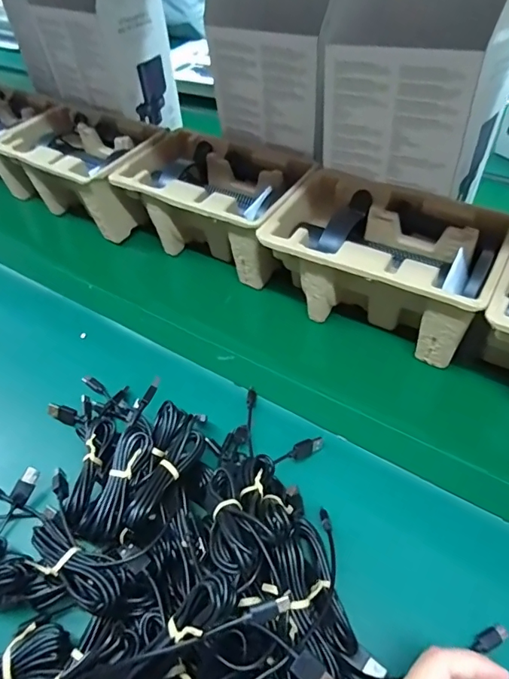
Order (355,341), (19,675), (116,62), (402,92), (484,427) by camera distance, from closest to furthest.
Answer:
1. (19,675)
2. (402,92)
3. (484,427)
4. (355,341)
5. (116,62)

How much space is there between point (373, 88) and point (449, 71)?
0.239 ft

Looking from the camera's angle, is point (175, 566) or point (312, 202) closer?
point (175, 566)

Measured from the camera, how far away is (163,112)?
739mm

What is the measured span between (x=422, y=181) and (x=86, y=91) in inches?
22.03

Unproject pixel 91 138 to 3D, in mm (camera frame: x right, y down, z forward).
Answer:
(-236, -292, 664)

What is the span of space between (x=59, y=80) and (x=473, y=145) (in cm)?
64.8

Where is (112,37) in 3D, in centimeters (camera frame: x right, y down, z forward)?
(-19.5, -41.5, 62.9)

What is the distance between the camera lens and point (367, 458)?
1.390 feet

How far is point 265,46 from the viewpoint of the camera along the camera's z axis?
0.514 meters

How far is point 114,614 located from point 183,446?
12.6 cm

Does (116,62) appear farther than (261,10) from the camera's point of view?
Yes

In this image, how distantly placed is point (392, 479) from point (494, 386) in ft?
0.568

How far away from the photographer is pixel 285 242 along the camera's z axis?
46.6 cm

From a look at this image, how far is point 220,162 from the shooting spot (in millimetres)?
570

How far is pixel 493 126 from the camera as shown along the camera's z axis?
50.3cm

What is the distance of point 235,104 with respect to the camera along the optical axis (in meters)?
0.586

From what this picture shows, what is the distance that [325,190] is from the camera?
0.523m

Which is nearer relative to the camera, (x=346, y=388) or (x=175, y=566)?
(x=175, y=566)

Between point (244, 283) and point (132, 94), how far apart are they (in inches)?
14.23

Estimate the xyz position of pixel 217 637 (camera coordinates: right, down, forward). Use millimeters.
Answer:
(-23, 188, 288)

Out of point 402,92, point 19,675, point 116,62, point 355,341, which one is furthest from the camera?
point 116,62

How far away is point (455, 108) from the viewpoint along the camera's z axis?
1.404 ft
